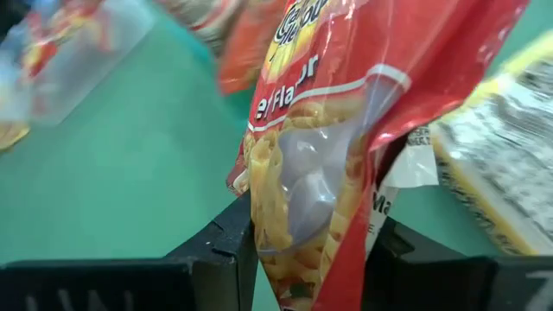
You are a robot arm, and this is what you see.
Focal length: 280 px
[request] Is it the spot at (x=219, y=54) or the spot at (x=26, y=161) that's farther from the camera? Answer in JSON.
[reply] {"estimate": "spot at (x=26, y=161)"}
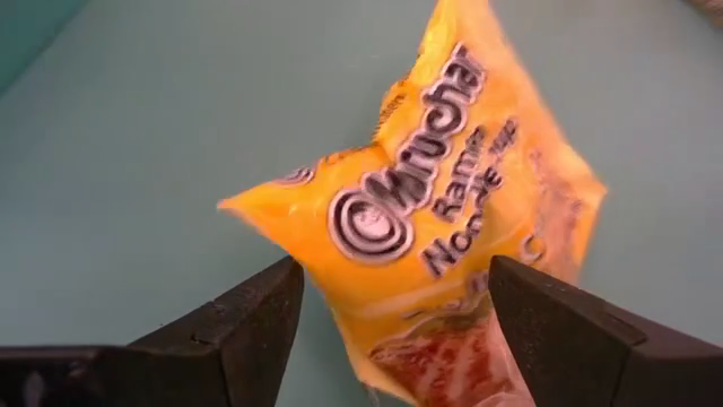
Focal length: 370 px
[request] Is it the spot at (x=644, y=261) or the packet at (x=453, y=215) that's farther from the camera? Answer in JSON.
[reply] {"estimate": "spot at (x=644, y=261)"}
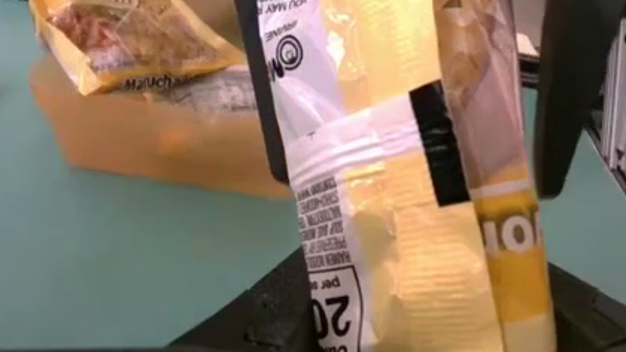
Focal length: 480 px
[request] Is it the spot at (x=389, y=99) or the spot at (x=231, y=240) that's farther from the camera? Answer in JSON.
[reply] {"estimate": "spot at (x=231, y=240)"}
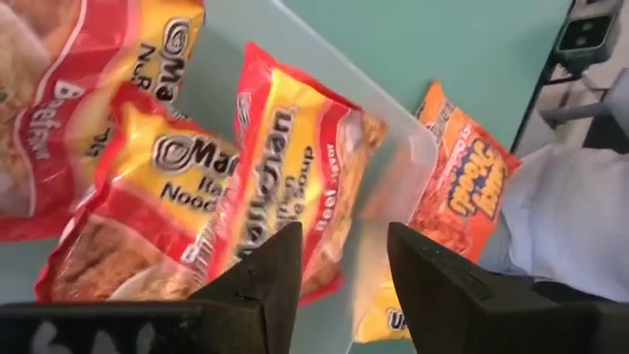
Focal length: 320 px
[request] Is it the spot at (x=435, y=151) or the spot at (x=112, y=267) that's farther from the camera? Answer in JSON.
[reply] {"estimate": "spot at (x=435, y=151)"}
